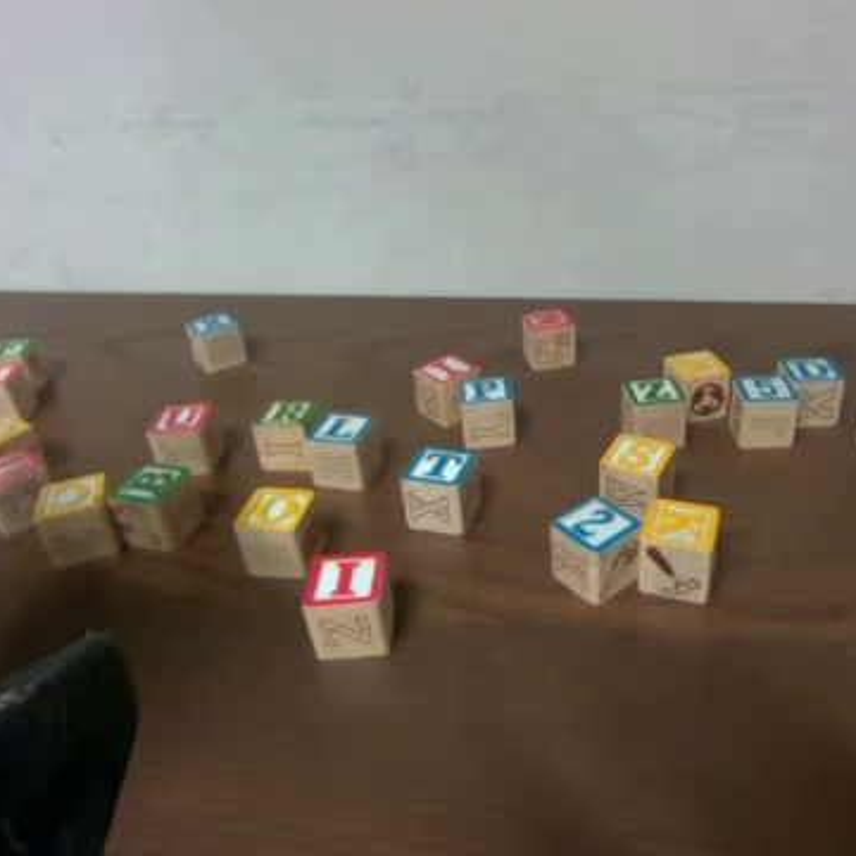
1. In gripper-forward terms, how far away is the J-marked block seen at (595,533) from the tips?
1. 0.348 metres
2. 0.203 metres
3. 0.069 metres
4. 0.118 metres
2
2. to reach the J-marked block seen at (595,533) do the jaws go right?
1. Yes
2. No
1
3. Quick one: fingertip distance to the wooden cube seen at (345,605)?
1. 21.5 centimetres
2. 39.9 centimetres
1
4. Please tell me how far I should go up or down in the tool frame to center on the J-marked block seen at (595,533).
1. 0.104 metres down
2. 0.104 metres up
1
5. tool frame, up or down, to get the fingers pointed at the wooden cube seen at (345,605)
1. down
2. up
1
